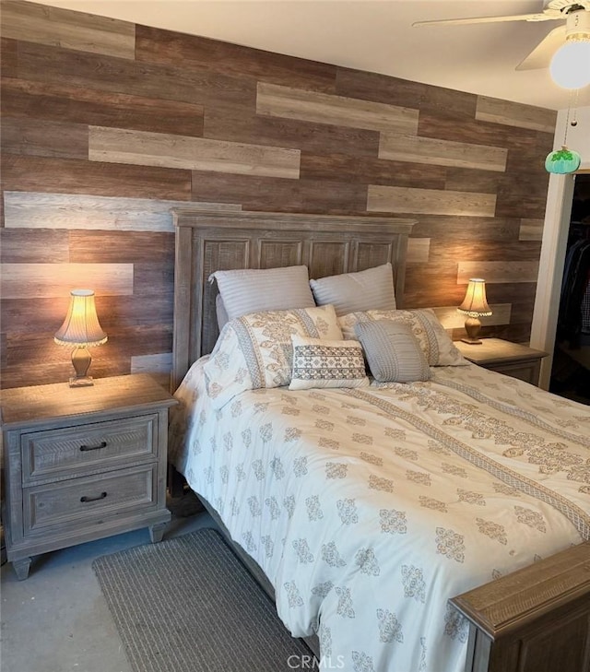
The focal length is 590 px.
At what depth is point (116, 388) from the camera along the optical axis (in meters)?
2.77

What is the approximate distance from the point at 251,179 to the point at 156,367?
113cm

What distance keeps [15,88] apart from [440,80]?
238 cm

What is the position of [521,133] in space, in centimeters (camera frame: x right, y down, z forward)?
(161, -145, 423)

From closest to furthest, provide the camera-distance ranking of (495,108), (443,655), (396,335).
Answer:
1. (443,655)
2. (396,335)
3. (495,108)

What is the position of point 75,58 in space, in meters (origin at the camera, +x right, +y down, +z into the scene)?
(-0.98, -1.24, 2.65)

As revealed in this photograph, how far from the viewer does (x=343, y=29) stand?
2771 mm

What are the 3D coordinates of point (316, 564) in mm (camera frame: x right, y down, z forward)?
(66, 695, 1805)

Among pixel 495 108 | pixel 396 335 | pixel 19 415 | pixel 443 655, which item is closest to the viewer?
pixel 443 655

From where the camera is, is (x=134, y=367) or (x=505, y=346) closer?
(x=134, y=367)

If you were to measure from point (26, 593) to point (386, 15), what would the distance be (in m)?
2.83

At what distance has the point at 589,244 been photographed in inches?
210

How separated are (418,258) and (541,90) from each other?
51.3 inches

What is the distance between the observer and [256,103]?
3143mm

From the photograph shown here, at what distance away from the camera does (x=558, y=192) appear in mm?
4438

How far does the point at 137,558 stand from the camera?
2666 mm

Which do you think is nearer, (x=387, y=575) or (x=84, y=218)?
(x=387, y=575)

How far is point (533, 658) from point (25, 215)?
8.28ft

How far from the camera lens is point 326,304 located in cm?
320

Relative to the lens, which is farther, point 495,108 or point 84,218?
point 495,108

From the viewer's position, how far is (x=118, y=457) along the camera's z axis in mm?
2605

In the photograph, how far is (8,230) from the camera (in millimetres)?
2621

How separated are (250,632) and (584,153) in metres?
3.77
